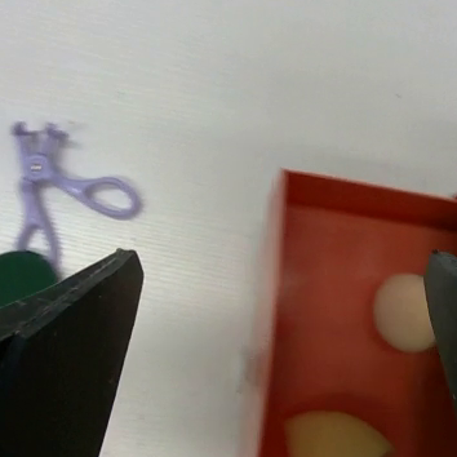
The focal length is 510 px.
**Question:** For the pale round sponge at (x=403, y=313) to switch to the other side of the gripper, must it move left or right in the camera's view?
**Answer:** left

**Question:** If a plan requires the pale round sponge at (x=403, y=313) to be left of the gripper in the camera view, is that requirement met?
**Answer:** no

